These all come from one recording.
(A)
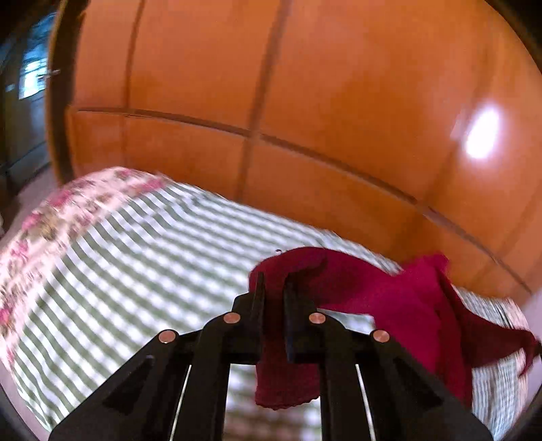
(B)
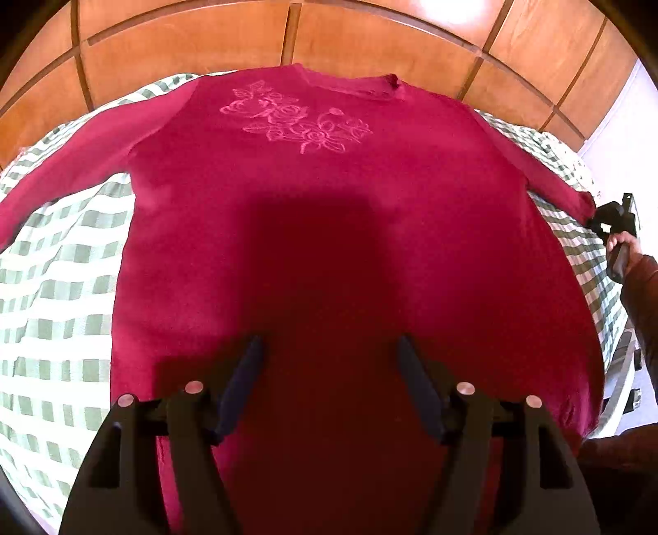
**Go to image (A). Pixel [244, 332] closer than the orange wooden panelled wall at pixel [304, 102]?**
Yes

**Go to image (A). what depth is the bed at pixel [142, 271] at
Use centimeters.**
Approximately 25.0cm

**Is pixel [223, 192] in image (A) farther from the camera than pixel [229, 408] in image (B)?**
Yes

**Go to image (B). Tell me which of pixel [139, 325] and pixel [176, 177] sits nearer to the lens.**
Pixel [139, 325]

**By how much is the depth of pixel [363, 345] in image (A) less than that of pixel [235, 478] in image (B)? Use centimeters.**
2.0cm

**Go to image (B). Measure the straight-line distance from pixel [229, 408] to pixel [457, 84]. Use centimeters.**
Approximately 68.4cm

